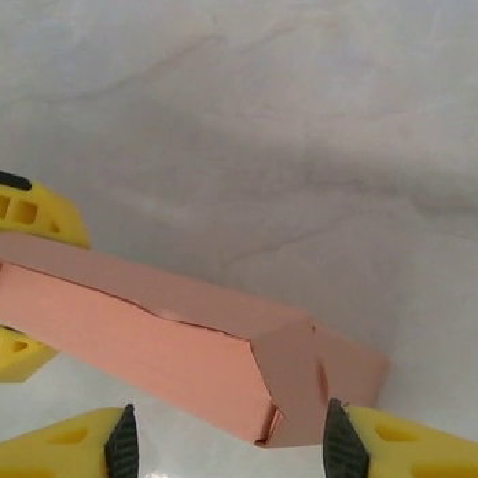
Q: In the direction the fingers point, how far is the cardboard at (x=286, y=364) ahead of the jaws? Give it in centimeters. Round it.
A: 5 centimeters
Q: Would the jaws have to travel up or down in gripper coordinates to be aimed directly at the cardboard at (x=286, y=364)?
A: down
